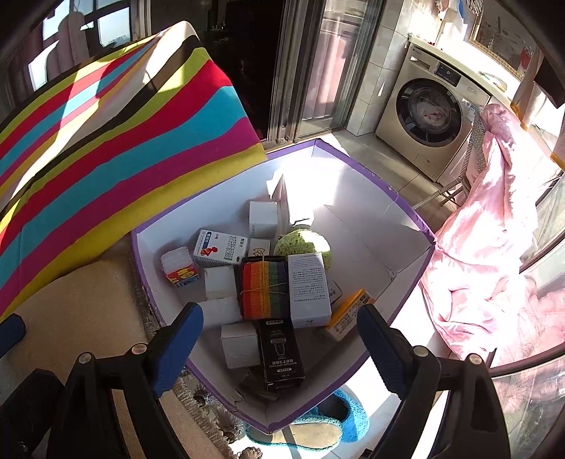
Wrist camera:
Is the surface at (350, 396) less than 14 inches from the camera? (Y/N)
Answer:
N.
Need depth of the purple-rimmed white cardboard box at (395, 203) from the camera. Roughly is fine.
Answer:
11 inches.
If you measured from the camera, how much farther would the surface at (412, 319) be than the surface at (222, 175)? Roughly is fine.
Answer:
22 inches.
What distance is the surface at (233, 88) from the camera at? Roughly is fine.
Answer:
9 inches.
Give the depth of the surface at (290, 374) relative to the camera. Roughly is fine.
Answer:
7 inches.
